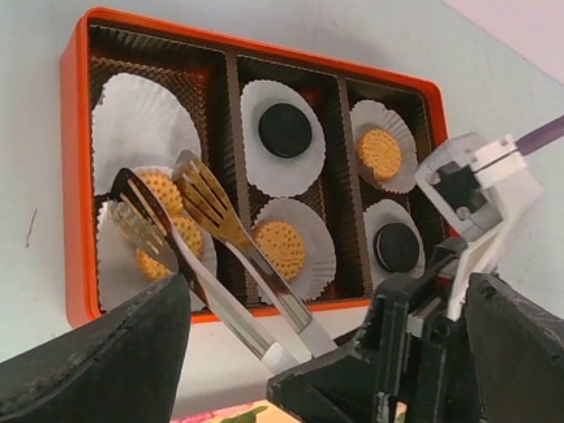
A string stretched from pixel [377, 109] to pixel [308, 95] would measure 7.5 cm.
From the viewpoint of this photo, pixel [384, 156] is 51.3 cm away.
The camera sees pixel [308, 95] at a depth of 48.2 cm.
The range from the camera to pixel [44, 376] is 8.4 cm.
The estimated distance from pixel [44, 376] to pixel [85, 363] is 0.7 cm.
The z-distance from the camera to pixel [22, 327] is 34.7 cm.
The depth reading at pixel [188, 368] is 39.2 cm.
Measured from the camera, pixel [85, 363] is 9.0 cm away.
